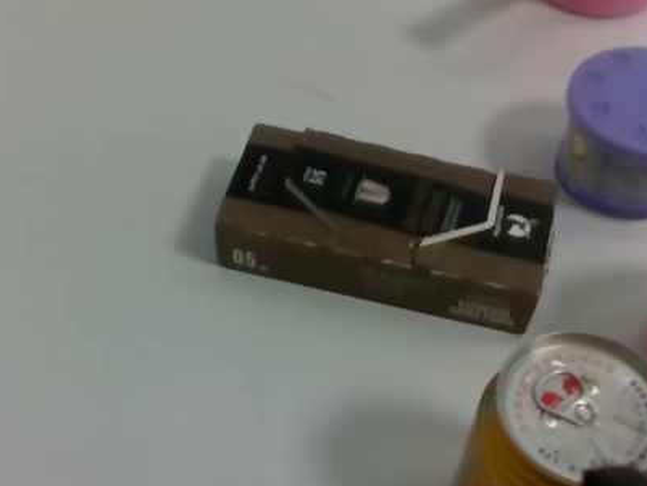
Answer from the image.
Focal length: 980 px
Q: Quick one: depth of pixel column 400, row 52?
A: about 622 mm
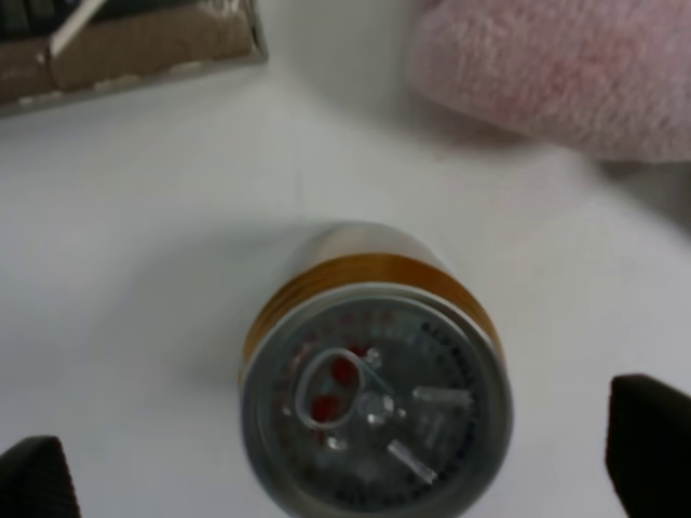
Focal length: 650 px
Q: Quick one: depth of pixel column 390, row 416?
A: about 155 mm
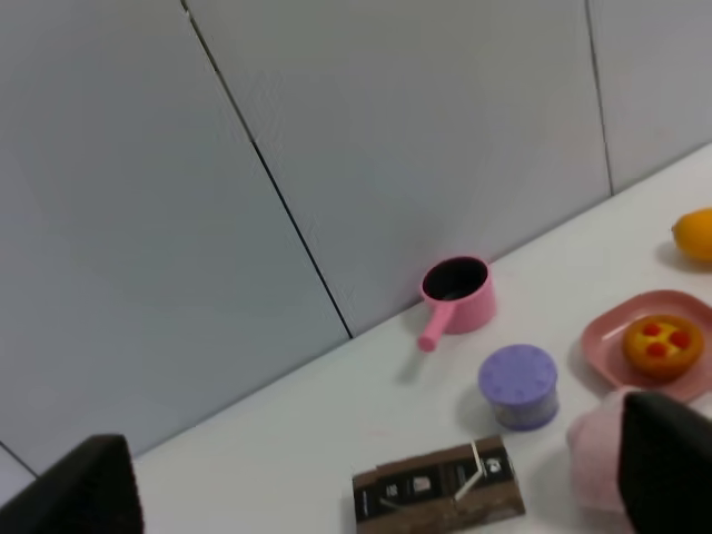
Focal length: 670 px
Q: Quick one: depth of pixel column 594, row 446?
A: about 551 mm
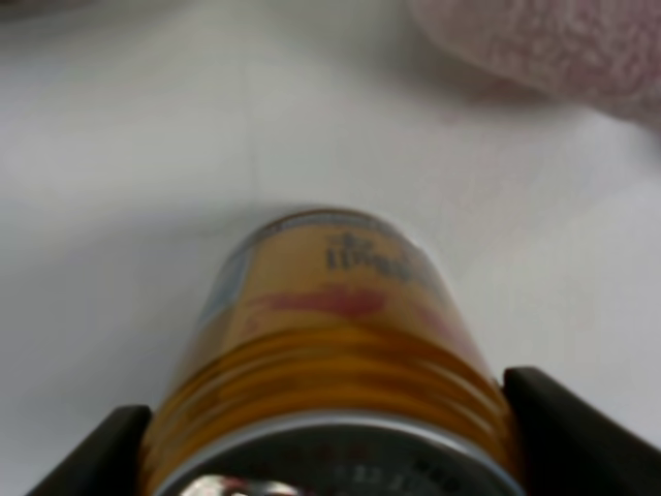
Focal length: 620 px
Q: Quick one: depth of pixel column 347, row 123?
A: about 168 mm
